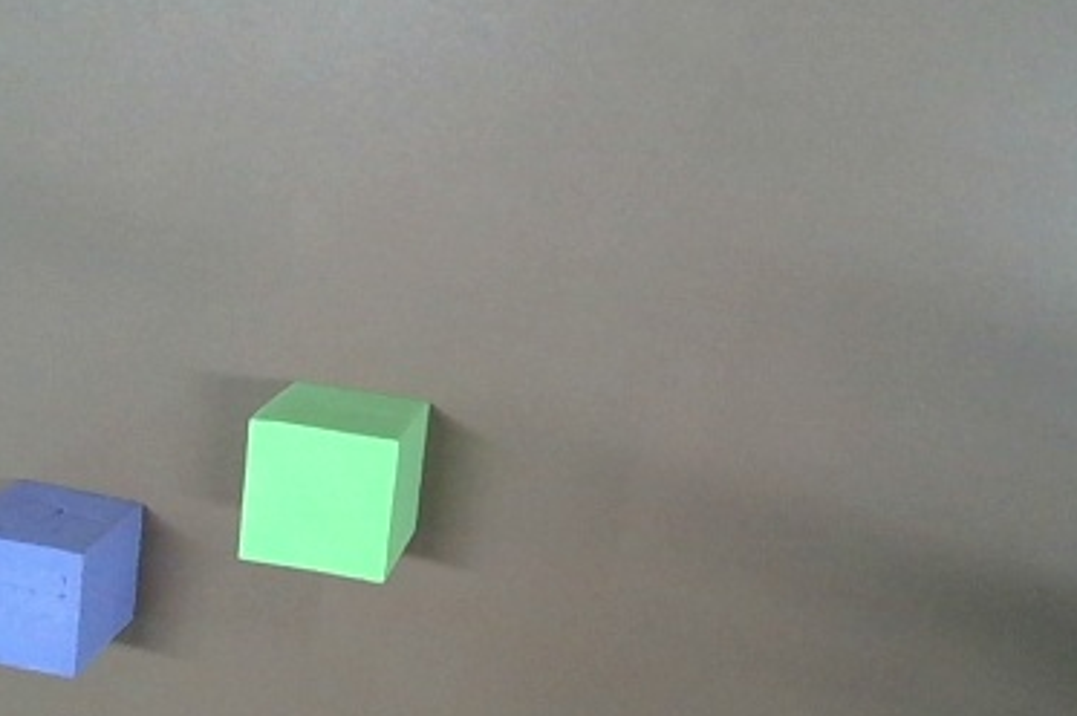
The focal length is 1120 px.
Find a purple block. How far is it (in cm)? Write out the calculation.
Position in the image: (36, 581)
Endpoints: (23, 668), (53, 485)
Size in pixels = sqrt((53 - 23)^2 + (668 - 485)^2) = 185 px
Real size: about 8.2 cm
Depth = focal length * real size / size in pixels = 1120 * 8.2 / 185 = 49.6 cm
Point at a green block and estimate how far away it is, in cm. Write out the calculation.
Position in the image: (333, 486)
Endpoints: (318, 573), (344, 390)
Size in pixels = sqrt((344 - 318)^2 + (573 - 390)^2) = 185 px
Real size: about 7.7 cm
Depth = focal length * real size / size in pixels = 1120 * 7.7 / 185 = 46.6 cm
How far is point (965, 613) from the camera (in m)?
0.483
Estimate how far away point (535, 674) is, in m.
0.512
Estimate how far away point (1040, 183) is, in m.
0.438
